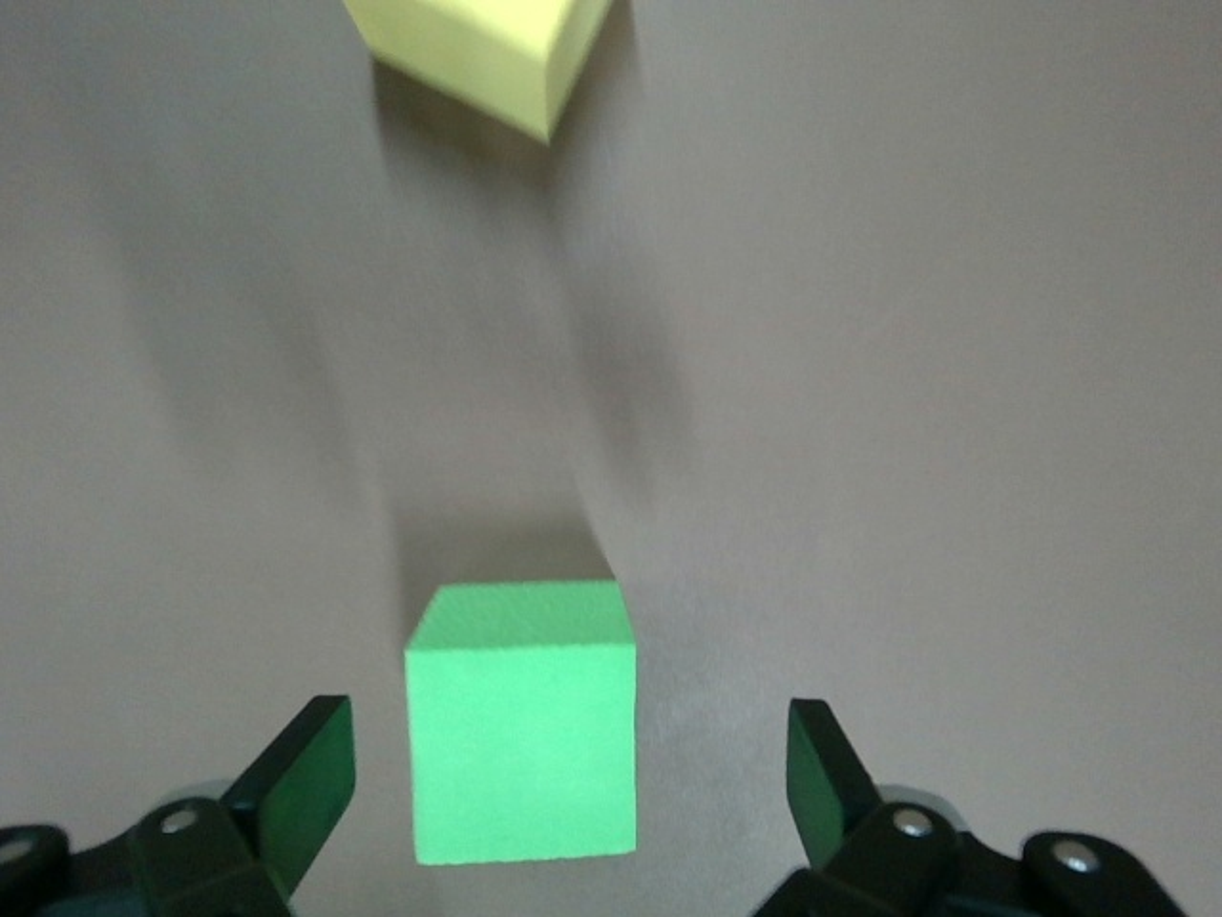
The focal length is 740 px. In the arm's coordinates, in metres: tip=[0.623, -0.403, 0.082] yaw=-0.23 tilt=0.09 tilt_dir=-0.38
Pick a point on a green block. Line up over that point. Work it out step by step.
Green block: at (520, 667)
Spot straight below the gripper: (567, 702)
Error right in the picture ≈ -0.011 m
Error up in the picture ≈ 0.010 m
Picture right, in the arm's axes = (cos(yaw), sin(yaw)) = (cos(-0.23), sin(-0.23)) = (0.974, -0.228)
Picture up, in the arm's axes = (-sin(yaw), cos(yaw)) = (0.228, 0.974)
Move = error right × picture right + error up × picture up = -0.011 × (0.974, -0.228) + 0.010 × (0.228, 0.974) = (-0.008, 0.012) m
New position = tip + move = (0.623, -0.403) + (-0.008, 0.012) = (0.615, -0.391) m
Length of the move = √((-0.008)² + 0.012²) = 0.014 m
Lined up before the move (within 0.02 m)? 0.014 < 0.02, so yes
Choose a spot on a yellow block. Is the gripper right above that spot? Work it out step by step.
Yellow block: at (506, 56)
Spot straight below the gripper: (567, 702)
Error right in the picture ≈ -0.011 m
Error up in the picture ≈ 0.162 m
Picture right, in the arm's axes = (cos(yaw), sin(yaw)) = (cos(-0.23), sin(-0.23)) = (0.974, -0.228)
Picture up, in the arm's axes = (-sin(yaw), cos(yaw)) = (0.228, 0.974)
Move = error right × picture right + error up × picture up = -0.011 × (0.974, -0.228) + 0.162 × (0.228, 0.974) = (0.026, 0.160) m
New position = tip + move = (0.623, -0.403) + (0.026, 0.160) = (0.649, -0.243) m
Length of the move = √(0.026² + 0.160²) = 0.162 m
Lined up (within 0.02 m)? 0.162 ≥ 0.02, so no
